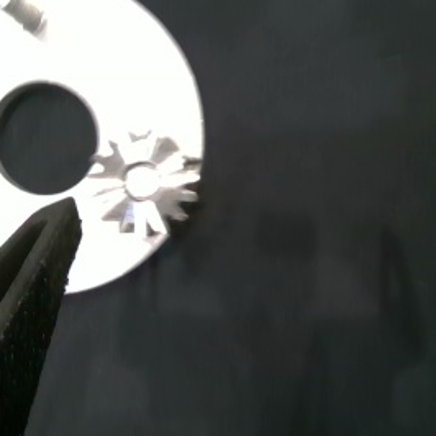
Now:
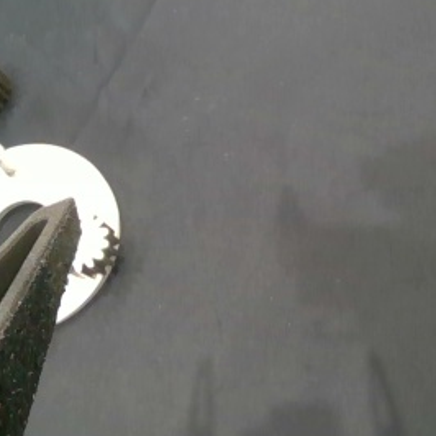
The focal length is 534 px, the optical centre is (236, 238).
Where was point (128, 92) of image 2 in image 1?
out of view
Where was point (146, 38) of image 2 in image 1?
out of view
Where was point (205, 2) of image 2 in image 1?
out of view
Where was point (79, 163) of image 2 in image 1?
[142, 22]
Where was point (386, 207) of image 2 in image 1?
out of view
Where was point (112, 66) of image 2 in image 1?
out of view
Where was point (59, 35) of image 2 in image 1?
out of view
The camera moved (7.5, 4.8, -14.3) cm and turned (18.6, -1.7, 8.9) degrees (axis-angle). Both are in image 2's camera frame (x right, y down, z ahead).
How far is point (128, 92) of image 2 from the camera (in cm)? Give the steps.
Same point in image 1: out of view, so can't triangulate
Depth by eye ≈ 41.1 cm
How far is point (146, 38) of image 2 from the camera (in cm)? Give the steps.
Same point in image 1: out of view, so can't triangulate
Depth by eye ≈ 42.3 cm
